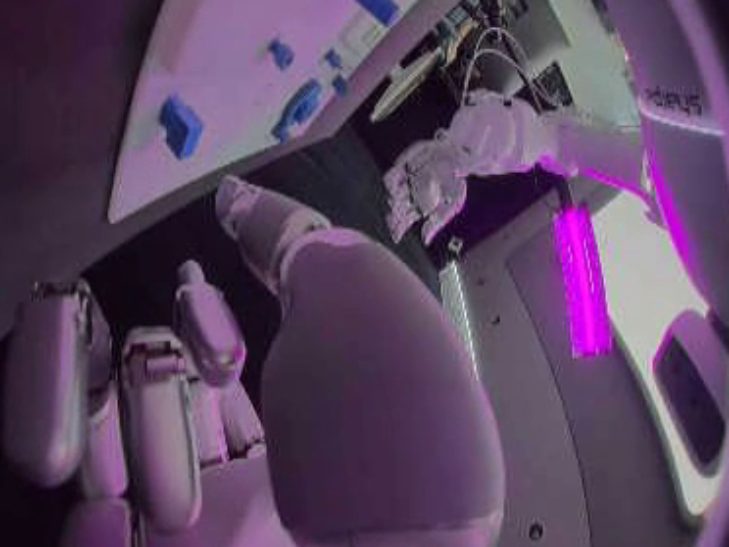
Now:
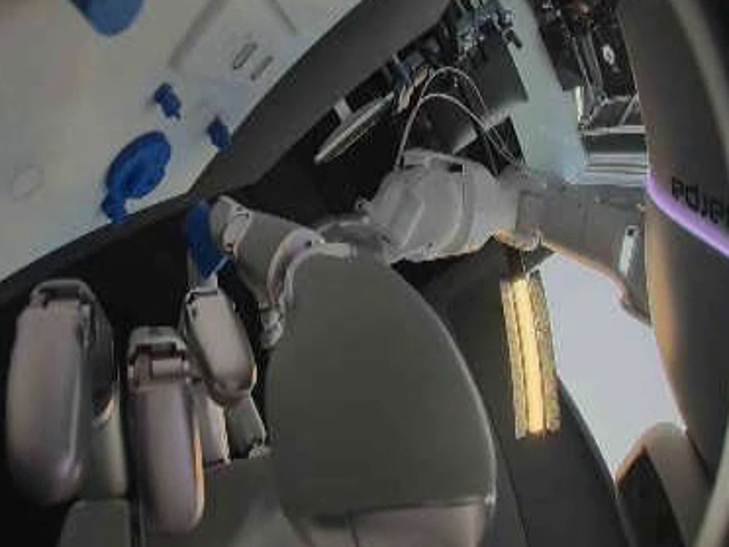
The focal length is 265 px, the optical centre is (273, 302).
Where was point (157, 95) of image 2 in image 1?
[330, 57]
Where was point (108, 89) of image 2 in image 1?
[318, 50]
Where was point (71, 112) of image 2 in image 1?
[302, 59]
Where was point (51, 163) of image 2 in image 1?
[279, 89]
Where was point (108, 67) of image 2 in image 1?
[325, 38]
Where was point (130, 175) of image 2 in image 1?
[298, 111]
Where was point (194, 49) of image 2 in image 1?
[355, 32]
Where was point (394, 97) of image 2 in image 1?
[442, 51]
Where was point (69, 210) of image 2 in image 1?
[262, 130]
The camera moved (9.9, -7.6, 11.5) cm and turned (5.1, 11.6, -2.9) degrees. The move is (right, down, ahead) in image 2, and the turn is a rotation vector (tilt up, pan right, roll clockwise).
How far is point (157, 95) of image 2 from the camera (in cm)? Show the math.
Same point in image 1: (330, 57)
Lens distortion: too large to triangulate
Depth ≈ 14.8 cm
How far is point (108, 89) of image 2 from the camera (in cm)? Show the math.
Same point in image 1: (318, 50)
Lens distortion: too large to triangulate
Depth ≈ 11.1 cm
